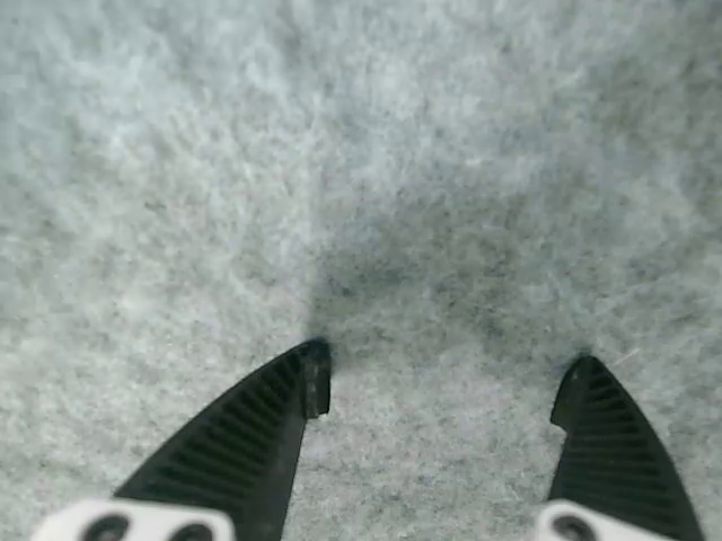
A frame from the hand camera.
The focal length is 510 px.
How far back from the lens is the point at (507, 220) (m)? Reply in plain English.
Looks like 0.103 metres.
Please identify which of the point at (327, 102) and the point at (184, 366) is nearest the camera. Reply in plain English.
It looks like the point at (327, 102) is nearer.
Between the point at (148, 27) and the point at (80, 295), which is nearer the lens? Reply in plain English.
That would be the point at (148, 27).
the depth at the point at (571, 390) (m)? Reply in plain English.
0.108 metres from the camera.
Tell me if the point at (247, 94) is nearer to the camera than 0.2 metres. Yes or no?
yes
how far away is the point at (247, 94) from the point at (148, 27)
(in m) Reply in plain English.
I get 0.020 metres.
